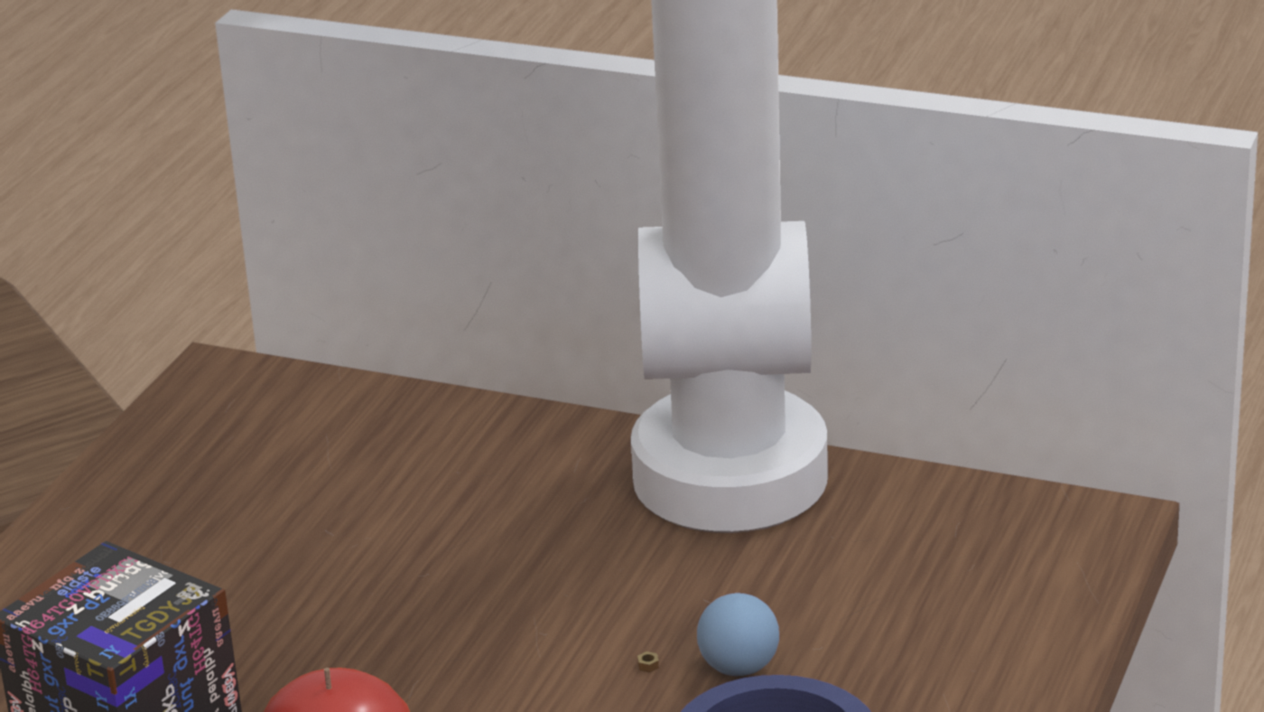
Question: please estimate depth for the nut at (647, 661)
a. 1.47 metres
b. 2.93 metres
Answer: a

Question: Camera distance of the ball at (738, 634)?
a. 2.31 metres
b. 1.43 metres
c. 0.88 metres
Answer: b

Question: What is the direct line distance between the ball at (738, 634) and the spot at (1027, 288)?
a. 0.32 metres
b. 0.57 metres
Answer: a

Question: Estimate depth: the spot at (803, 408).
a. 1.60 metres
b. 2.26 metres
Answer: a

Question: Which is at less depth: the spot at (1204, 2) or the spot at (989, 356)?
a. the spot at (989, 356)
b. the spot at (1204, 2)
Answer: a

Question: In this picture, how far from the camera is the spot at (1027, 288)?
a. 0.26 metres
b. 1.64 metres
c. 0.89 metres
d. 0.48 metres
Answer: b

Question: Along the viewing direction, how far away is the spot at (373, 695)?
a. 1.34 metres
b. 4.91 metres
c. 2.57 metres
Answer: a

